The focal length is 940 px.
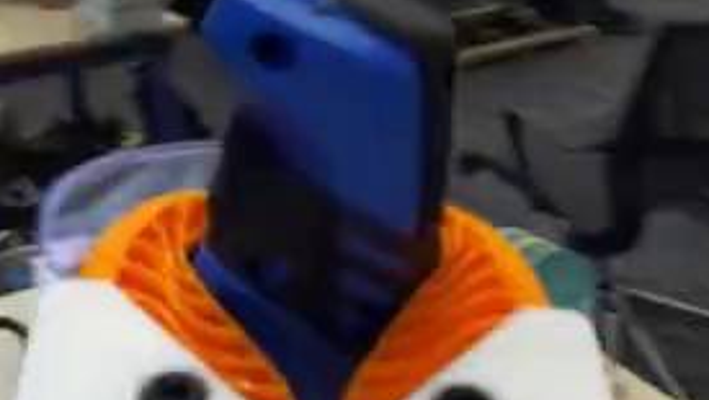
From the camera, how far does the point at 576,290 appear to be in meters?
0.856

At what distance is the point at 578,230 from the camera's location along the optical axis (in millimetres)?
2047

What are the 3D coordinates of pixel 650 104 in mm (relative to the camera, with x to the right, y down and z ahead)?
(561, -184, 1824)

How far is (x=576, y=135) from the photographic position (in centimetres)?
201.8

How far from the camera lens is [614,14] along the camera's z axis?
5.710 meters

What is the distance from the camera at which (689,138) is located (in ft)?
6.457

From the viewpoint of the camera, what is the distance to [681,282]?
296.7 cm

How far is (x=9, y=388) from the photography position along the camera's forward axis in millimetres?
828

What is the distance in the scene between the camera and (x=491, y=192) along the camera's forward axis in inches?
133.74

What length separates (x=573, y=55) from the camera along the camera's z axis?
16.918 feet
